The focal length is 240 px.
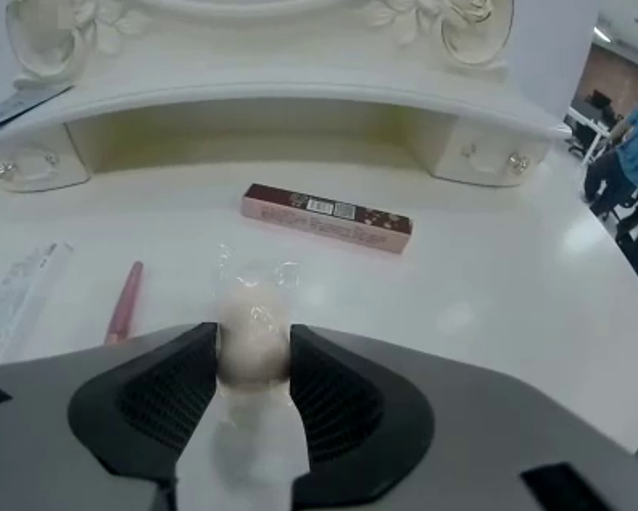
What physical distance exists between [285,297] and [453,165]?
224 millimetres

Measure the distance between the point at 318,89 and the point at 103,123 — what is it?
0.808 ft

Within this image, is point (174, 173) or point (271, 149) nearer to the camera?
point (174, 173)

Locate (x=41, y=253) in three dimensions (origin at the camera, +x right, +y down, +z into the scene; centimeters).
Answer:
(-20.9, 1.1, 11.4)

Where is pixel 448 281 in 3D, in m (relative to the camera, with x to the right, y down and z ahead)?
(0.096, 0.021, 0.182)

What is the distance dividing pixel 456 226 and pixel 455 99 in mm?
111

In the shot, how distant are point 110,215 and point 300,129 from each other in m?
0.240

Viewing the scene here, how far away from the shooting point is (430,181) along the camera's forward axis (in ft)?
0.844

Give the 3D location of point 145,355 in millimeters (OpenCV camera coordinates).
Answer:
(-58, 38, 71)

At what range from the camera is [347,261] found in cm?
17.8

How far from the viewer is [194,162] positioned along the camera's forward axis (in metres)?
0.223

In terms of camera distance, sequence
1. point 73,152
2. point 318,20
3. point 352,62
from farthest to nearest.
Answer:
point 352,62 > point 318,20 > point 73,152

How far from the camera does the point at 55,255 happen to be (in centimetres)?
11.9

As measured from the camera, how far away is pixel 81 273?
128 mm

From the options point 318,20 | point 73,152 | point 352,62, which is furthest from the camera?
point 352,62

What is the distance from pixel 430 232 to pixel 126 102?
27.8 centimetres

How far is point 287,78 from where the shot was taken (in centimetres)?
16.0

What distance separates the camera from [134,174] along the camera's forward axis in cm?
19.9

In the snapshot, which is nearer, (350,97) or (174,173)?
(350,97)

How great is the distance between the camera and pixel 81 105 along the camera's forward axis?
0.378 ft

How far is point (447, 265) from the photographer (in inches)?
7.48

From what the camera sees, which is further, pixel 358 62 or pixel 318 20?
pixel 358 62

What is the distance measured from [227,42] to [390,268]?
275mm
